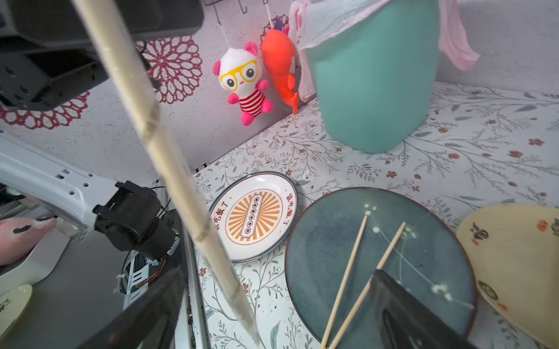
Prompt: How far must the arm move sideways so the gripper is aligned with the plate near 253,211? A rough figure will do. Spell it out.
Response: Five centimetres left.

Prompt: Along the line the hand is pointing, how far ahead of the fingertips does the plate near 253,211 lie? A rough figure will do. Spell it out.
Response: Twenty-six centimetres.

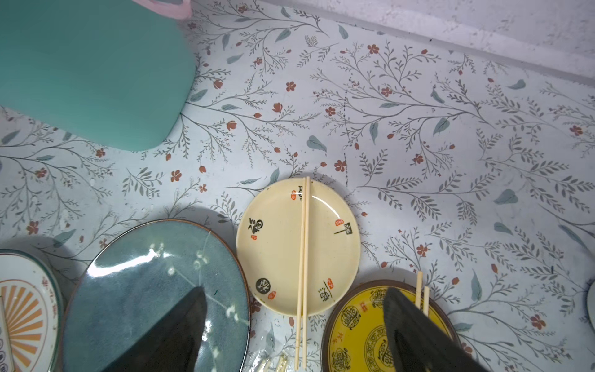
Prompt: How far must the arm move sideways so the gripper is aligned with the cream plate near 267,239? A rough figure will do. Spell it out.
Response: Four centimetres left.

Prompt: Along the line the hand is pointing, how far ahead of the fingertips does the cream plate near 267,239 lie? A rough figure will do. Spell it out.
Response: Fifteen centimetres.

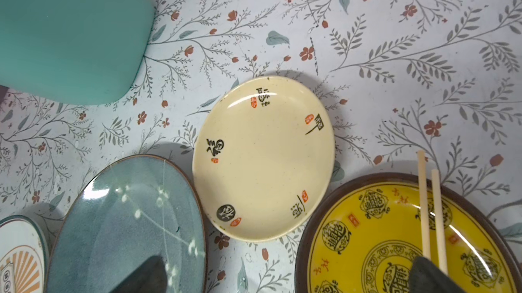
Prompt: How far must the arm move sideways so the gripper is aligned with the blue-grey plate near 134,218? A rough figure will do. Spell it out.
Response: Eighteen centimetres left.

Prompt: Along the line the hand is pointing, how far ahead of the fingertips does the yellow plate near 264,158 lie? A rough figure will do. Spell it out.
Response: Sixteen centimetres.

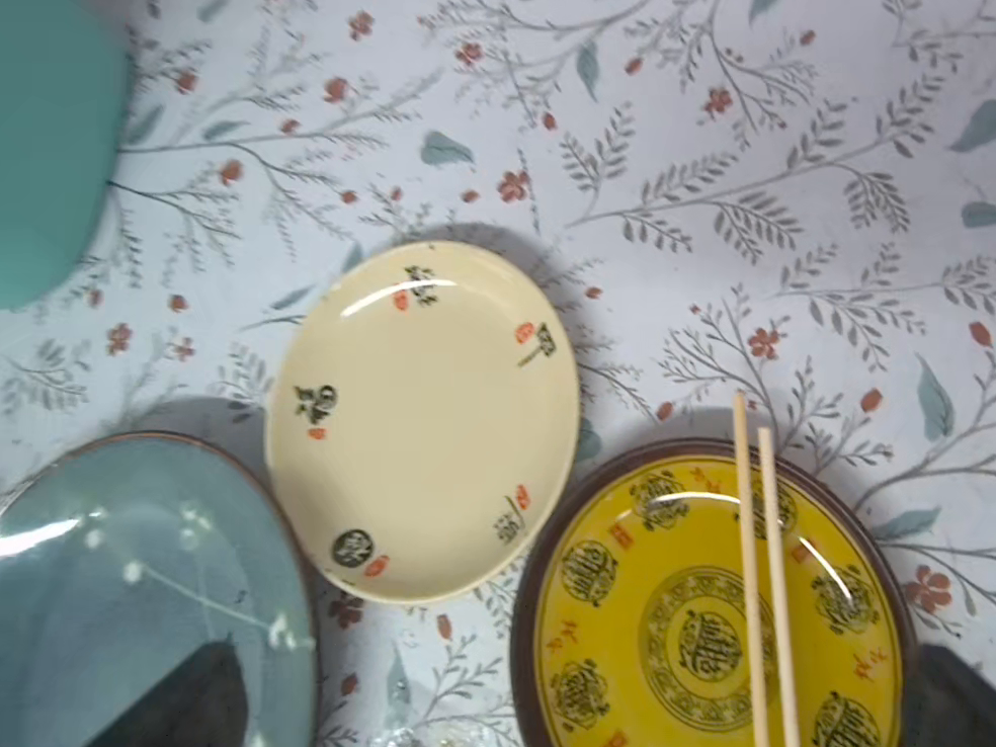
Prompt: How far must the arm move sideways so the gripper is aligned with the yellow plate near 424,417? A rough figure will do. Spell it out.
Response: Seven centimetres left.

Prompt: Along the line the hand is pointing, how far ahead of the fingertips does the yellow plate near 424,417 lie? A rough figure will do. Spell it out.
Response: Twenty centimetres.

